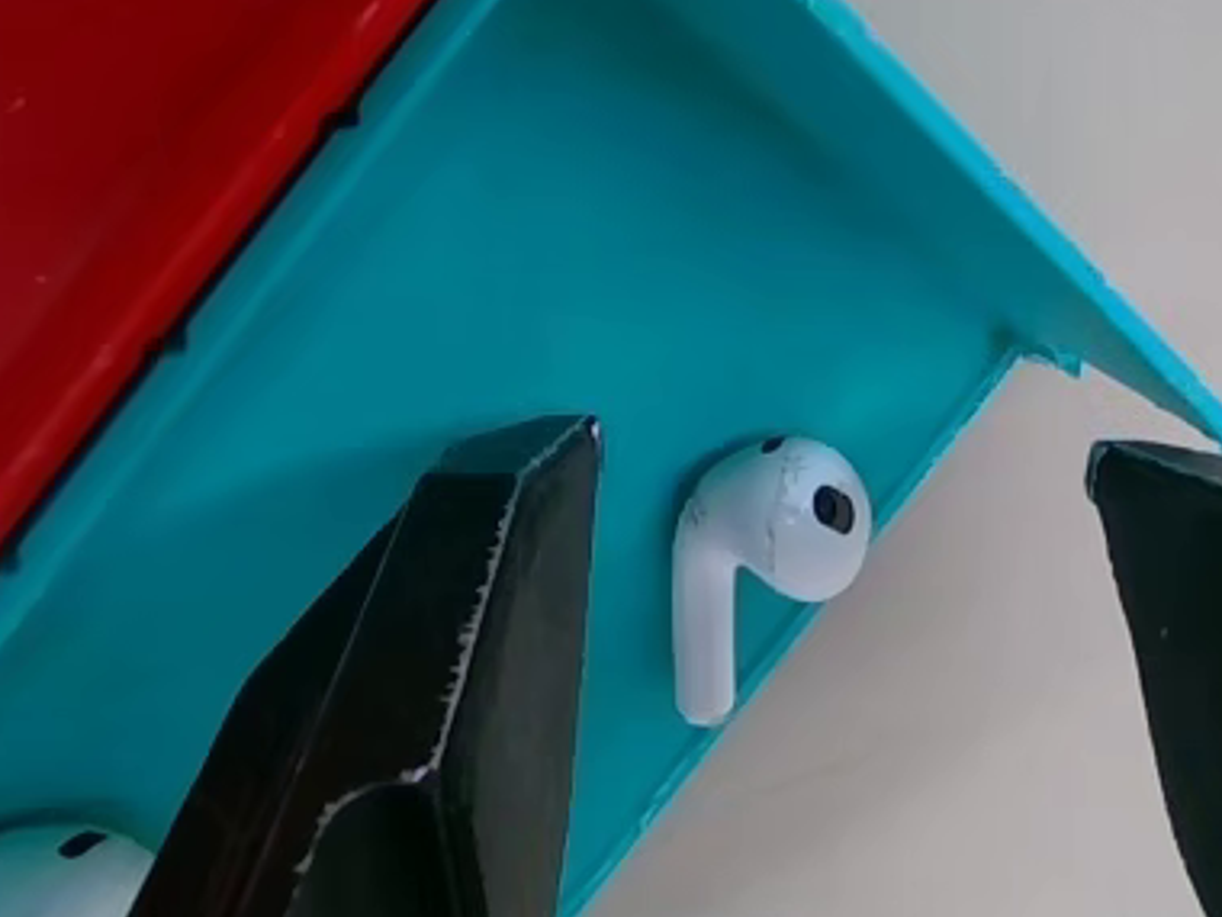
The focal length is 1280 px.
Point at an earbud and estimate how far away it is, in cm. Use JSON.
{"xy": [760, 551], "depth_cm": 11.5}
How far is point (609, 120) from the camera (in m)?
0.102
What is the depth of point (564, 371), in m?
0.109
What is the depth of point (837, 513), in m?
0.117
